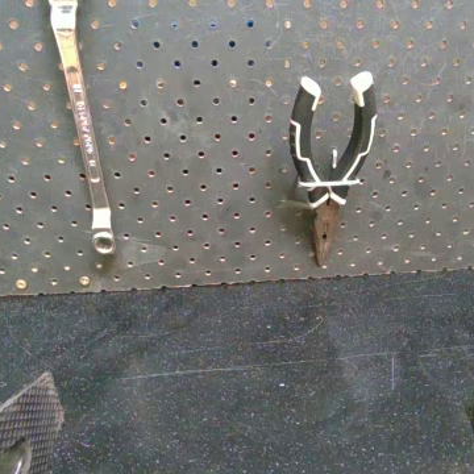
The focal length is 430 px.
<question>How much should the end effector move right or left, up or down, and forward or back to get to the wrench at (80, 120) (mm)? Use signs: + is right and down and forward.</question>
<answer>[-130, -16, +232]</answer>
